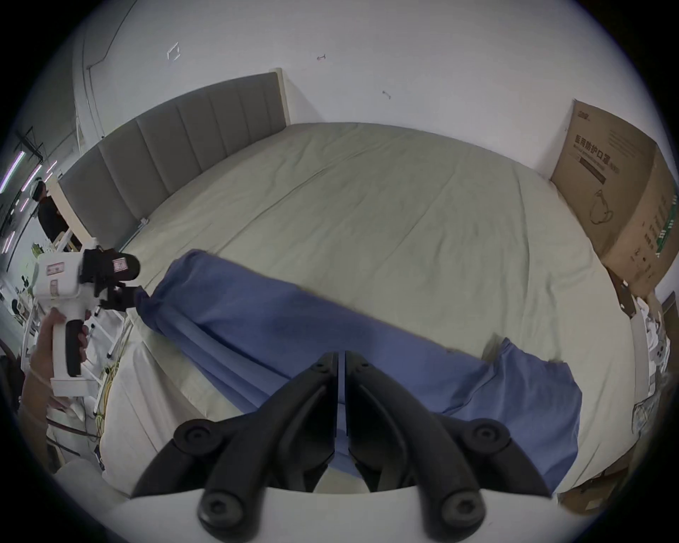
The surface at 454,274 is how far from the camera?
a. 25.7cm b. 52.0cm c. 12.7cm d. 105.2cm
a.
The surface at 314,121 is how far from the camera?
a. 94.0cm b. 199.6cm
a.
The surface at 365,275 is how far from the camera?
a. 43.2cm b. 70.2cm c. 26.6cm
c.
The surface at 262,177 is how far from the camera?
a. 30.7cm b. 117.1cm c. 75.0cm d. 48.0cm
d.
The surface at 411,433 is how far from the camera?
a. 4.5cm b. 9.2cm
a.
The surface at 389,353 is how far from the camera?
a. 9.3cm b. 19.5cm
b.
